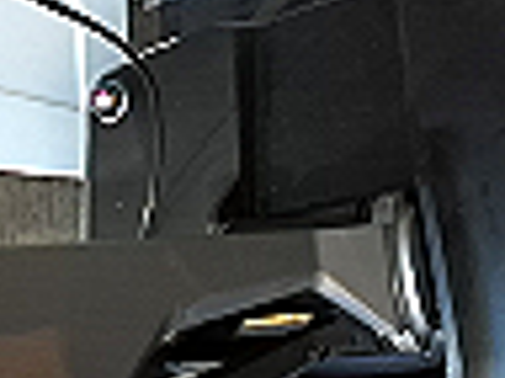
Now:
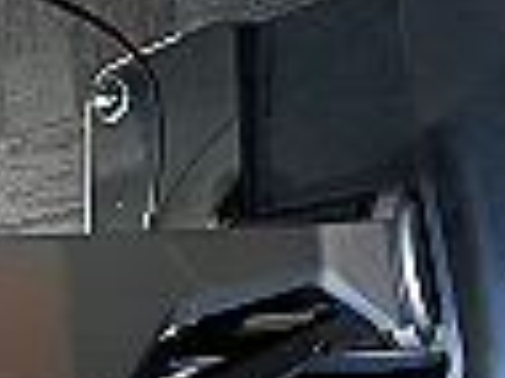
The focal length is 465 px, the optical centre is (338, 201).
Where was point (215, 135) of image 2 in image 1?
[214, 138]
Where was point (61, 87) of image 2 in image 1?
hidden
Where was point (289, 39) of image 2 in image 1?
[288, 43]
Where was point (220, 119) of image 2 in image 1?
[219, 122]
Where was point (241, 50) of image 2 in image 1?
[241, 53]
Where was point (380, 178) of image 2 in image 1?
[377, 182]
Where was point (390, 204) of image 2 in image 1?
[388, 209]
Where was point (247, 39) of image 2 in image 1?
[246, 42]
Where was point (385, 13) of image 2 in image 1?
[384, 17]
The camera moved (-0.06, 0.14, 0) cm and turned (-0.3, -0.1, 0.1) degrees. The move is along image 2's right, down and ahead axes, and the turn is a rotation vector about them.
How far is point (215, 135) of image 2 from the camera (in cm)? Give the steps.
In image 1: (214, 138)
Lens distortion: small
Without the rotation = (214, 138) rotated by (0.3, 0.1, -0.1) degrees = (215, 136)
Parallax in y = 136 - 135 = 1 px, too small to triangulate
Depth ≈ 50.9 cm
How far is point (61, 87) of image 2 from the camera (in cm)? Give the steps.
In image 1: hidden, so can't triangulate
Depth ≈ 99.4 cm
